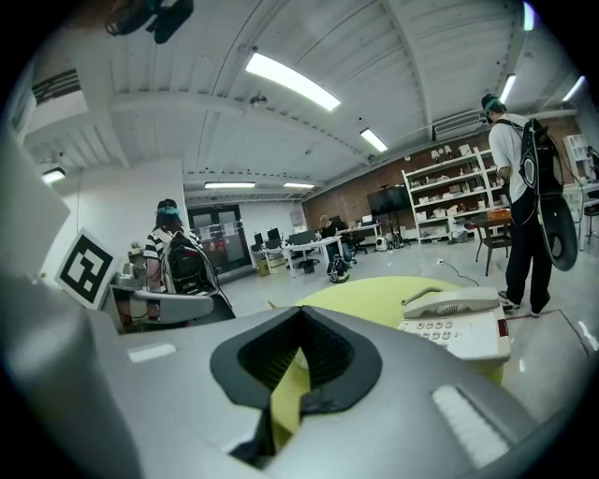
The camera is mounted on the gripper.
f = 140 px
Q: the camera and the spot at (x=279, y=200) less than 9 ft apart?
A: No.
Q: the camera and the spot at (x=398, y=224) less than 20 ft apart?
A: Yes.
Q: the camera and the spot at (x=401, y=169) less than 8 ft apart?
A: No.
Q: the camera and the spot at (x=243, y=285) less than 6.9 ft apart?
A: No.
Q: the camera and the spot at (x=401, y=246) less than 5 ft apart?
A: No.
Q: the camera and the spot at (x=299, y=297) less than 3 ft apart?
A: No.
